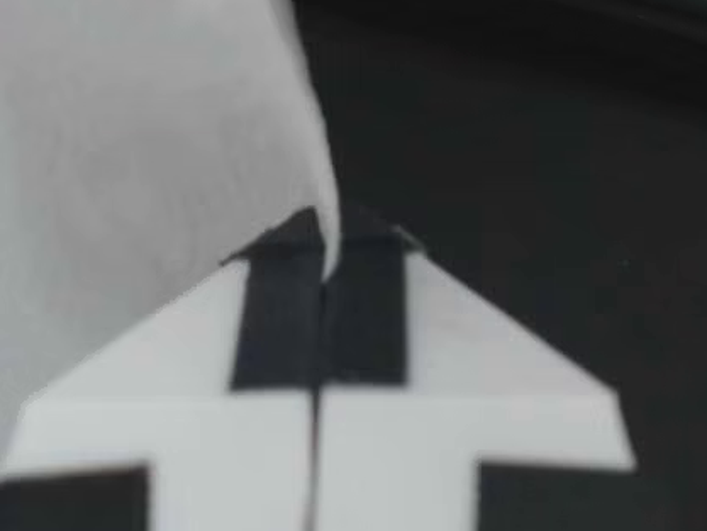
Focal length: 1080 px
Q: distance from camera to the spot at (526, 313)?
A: 36.4 centimetres
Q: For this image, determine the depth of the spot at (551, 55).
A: 43.0 centimetres
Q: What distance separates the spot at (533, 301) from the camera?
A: 36.7 centimetres
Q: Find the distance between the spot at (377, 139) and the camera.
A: 40.2 centimetres
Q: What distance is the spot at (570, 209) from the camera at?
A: 38.9 centimetres
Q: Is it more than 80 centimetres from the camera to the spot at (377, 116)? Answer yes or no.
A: No
